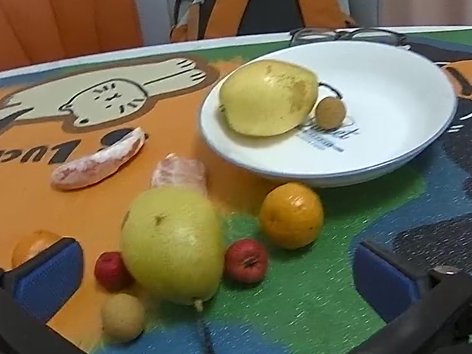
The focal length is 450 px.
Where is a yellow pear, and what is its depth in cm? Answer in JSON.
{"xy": [267, 97], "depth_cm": 34.2}
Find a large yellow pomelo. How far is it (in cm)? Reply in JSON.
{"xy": [174, 253], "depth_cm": 23.2}
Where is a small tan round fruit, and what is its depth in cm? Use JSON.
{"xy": [123, 317], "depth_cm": 23.3}
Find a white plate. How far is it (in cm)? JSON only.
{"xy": [385, 123], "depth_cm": 35.5}
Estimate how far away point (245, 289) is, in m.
0.26
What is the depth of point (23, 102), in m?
0.59
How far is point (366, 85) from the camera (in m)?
0.40
